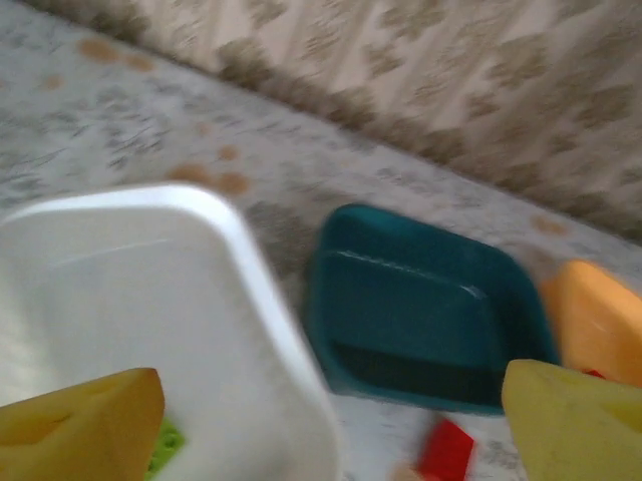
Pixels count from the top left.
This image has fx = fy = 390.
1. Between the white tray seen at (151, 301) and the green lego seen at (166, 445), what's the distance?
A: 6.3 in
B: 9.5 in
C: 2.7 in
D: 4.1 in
D
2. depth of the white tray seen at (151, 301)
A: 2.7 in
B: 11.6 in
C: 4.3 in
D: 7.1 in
B
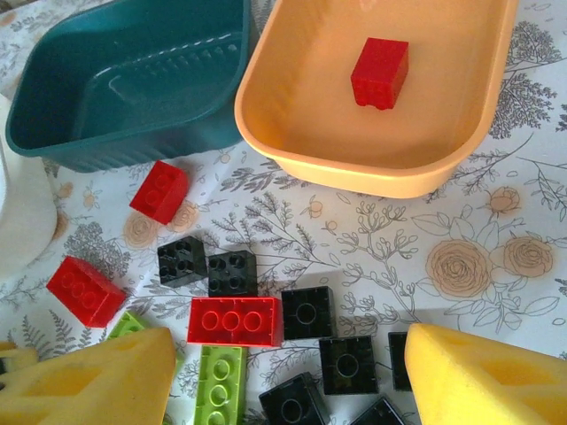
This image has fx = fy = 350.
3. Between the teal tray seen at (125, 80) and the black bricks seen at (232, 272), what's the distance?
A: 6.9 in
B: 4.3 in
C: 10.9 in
C
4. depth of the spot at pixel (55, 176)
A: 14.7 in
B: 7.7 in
A
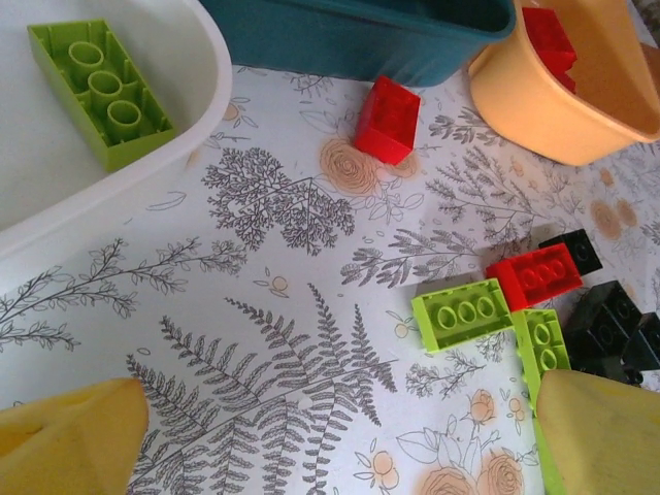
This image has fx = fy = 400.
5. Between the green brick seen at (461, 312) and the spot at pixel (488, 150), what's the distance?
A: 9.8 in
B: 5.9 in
B
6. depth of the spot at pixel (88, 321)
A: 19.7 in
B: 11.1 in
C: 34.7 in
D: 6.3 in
D
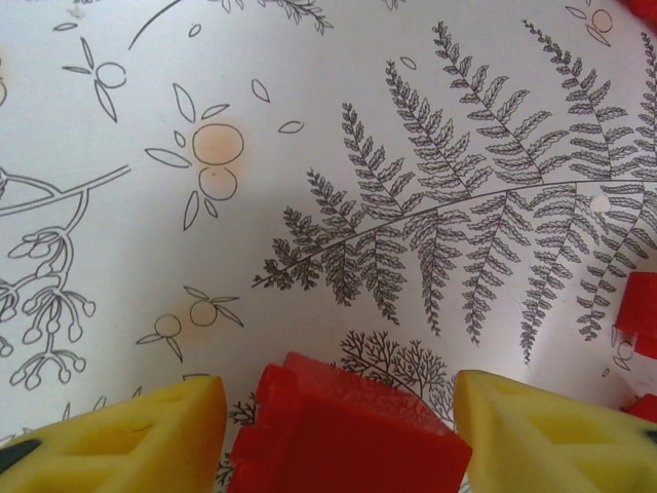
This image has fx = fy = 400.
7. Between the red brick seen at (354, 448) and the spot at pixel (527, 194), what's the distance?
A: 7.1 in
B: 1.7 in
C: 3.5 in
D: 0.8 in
C
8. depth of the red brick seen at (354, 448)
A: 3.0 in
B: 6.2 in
A
